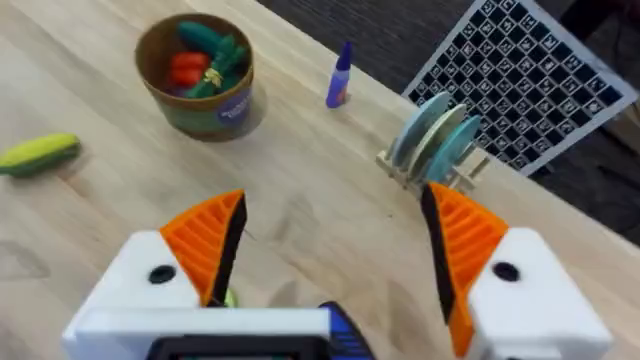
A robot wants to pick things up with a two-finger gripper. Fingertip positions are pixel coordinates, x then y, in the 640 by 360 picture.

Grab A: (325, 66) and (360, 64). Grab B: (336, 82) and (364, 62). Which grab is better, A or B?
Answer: A

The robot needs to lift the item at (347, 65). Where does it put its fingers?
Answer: [[333, 58], [351, 73]]

